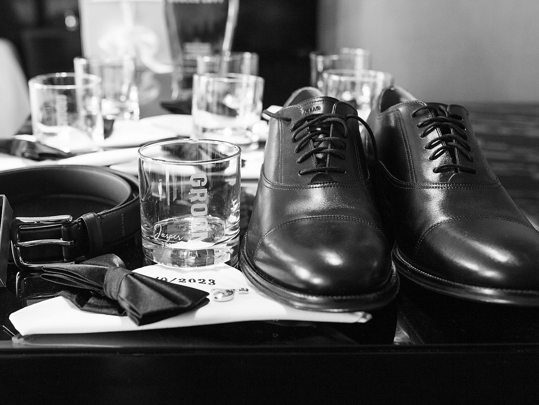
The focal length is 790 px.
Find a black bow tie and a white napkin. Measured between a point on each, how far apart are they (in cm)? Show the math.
Black bow tie: pixel (123, 290), depth ≈ 52.6 cm
White napkin: pixel (204, 315), depth ≈ 52.5 cm
Offset across the image ≈ 5.7 cm
Depth offset = 52.6 - 52.5 = 0.1 cm
Straight-line distance = sqrt(offset across the image^2 + depth offset^2) = sqrt(5.7^2 + 0.1^2) = 5.7 cm
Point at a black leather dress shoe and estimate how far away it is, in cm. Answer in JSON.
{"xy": [318, 213], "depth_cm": 57.8}
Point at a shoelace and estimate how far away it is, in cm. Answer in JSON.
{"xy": [322, 136], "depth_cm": 63.2}
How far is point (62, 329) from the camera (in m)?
0.52
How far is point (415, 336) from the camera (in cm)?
52.0
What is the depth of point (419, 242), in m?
0.58
